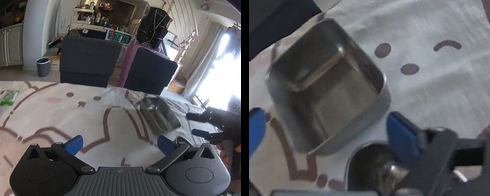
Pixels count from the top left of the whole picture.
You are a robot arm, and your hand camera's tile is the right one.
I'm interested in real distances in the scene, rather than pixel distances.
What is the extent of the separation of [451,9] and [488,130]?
13.6 cm

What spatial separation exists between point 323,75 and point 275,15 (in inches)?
20.69

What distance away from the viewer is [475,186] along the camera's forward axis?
63 millimetres

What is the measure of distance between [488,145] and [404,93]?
0.187 meters

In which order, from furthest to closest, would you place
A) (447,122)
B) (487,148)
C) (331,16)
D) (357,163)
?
(331,16) > (447,122) > (357,163) > (487,148)

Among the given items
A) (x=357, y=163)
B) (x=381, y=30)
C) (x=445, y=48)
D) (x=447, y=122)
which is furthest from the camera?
(x=381, y=30)

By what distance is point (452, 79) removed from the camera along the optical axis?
0.250 meters

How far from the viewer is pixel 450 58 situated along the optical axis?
10.25 inches

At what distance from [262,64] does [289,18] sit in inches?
17.38

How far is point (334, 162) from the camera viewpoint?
0.268 m

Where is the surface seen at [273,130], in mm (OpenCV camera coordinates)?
(-114, 42, 323)

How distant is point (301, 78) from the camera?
1.060 ft

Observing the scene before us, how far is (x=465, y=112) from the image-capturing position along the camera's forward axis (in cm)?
23.2

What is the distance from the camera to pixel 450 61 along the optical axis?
0.849ft

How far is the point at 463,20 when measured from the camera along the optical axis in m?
0.268

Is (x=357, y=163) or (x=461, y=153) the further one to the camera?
(x=357, y=163)

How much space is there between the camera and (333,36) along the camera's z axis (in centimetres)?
30.8

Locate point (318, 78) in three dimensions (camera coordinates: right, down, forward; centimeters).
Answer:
(-6.0, -2.3, 32.8)

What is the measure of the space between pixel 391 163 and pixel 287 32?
70.1 cm

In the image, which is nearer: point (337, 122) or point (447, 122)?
point (447, 122)

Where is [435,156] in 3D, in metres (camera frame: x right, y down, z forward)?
(0.019, 0.017, 0.079)

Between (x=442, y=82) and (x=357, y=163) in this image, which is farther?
(x=442, y=82)

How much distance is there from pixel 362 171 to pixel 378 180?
18 millimetres
